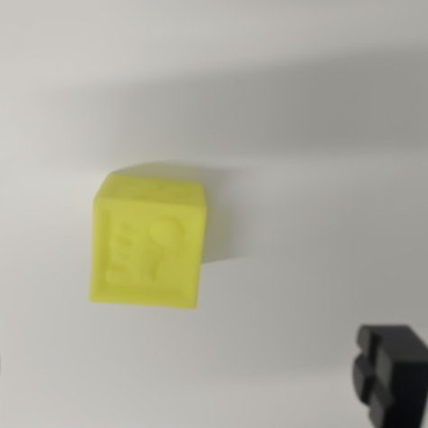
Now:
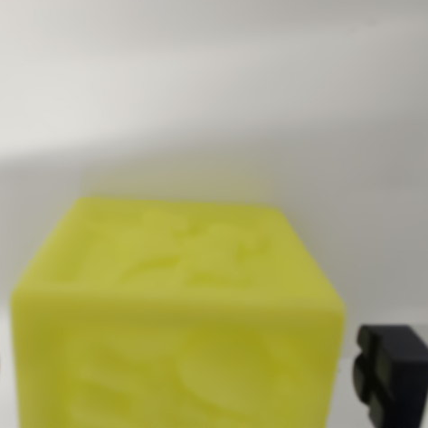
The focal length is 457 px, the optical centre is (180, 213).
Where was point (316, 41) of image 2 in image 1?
[216, 107]
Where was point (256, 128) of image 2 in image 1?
[190, 144]
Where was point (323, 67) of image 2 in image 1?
[219, 119]
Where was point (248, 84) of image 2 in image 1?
[186, 125]
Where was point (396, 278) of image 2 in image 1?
[256, 219]
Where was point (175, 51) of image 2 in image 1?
[153, 109]
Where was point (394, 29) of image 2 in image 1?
[250, 104]
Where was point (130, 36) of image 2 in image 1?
[134, 102]
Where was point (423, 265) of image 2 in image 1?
[268, 213]
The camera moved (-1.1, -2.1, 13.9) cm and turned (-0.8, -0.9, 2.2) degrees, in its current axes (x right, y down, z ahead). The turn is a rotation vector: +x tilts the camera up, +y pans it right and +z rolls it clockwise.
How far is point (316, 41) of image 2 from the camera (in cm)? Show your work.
Match in image 1: (216, 107)
Lens distortion: small
Without the rotation = (216, 107) rotated by (0.8, 0.9, -2.2) degrees = (219, 99)
Disparity in x = 219 − 316 = -97 px
Pixels from centre = 219 − 180 = 39 px
Depth = (focal length × move right − pixels from centre × move ahead) / disparity = (457 × (-1.1) − 39 × 13.9) / (-97) = (-502.7 − 542.1) / (-97) = -1044.8 / (-97) = 10.8 cm
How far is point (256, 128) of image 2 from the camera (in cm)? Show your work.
Match in image 1: (190, 144)
Lens distortion: small
Without the rotation = (190, 144) rotated by (0.8, 0.9, -2.2) degrees = (194, 137)
Disparity in x = 194 − 256 = -62 px
Pixels from centre = 194 − 180 = 14 px
Depth = (focal length × move right − pixels from centre × move ahead) / disparity = (457 × (-1.1) − 14 × 13.9) / (-62) = (-502.7 − 194.6) / (-62) = -697.3 / (-62) = 11.2 cm
